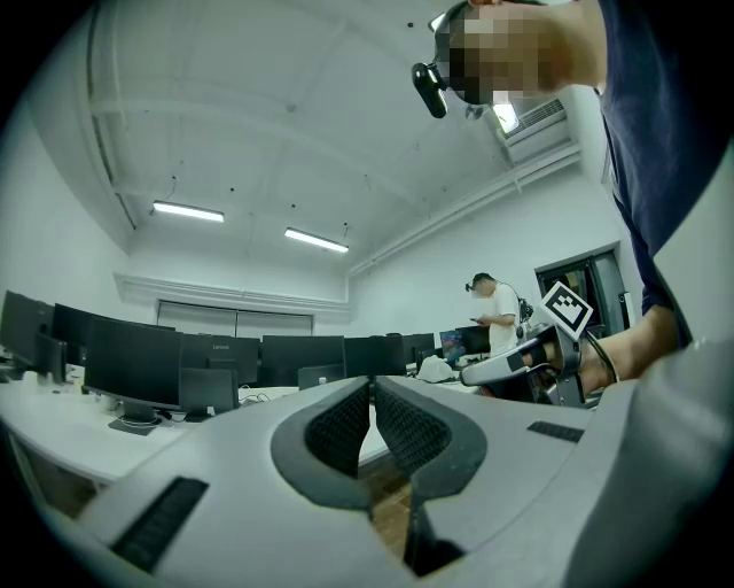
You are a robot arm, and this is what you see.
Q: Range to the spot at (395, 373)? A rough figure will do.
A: Approx. 1.18 m
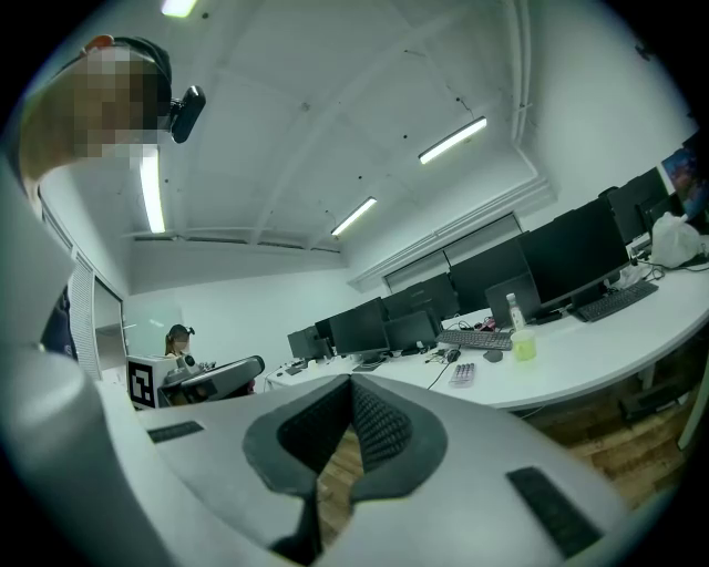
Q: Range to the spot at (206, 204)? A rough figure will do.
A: Approx. 2.09 m
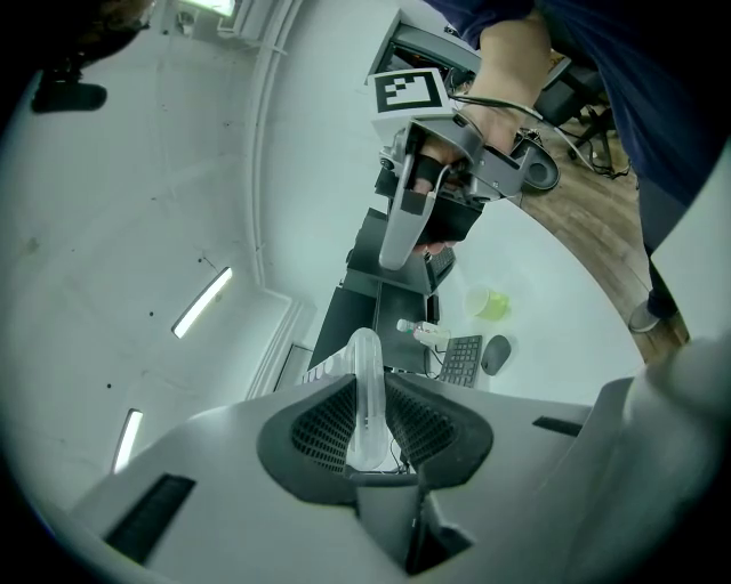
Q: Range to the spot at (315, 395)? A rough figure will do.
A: Approx. 0.07 m
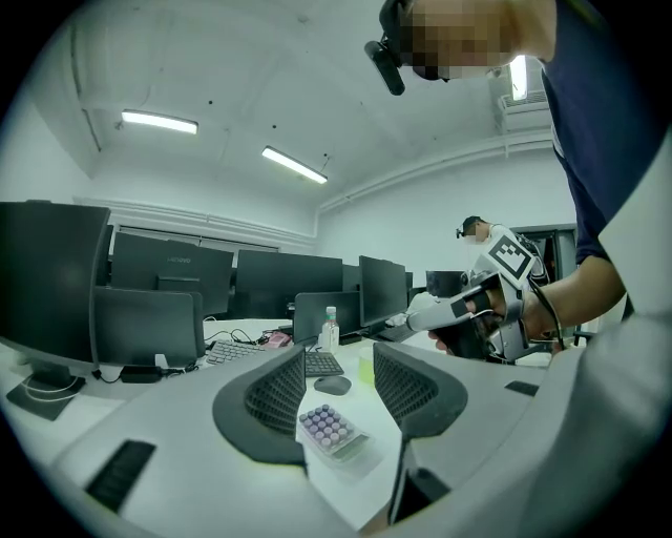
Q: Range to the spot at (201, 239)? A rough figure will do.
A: Approx. 2.68 m
